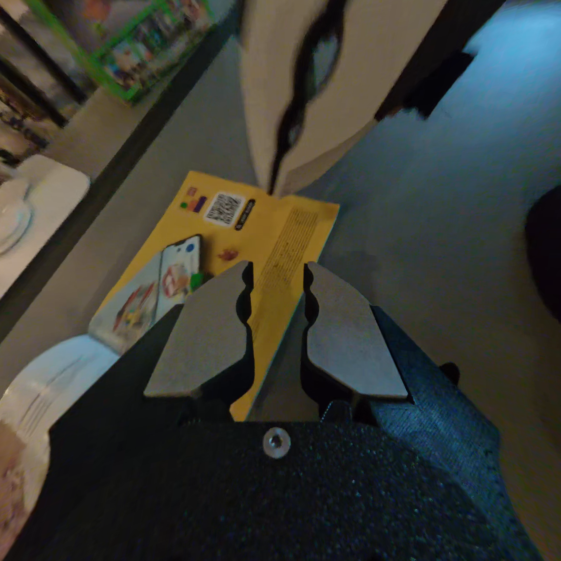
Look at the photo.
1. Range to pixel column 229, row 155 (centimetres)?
Approximately 26.8 centimetres.
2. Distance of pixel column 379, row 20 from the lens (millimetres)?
That's 73 millimetres.
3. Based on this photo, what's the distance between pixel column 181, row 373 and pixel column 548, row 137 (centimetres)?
~31.3 centimetres
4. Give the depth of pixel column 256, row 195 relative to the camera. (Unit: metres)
Maybe 0.237 metres.
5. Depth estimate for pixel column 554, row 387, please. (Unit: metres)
It's 0.142 metres away.
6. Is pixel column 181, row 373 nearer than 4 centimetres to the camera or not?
No
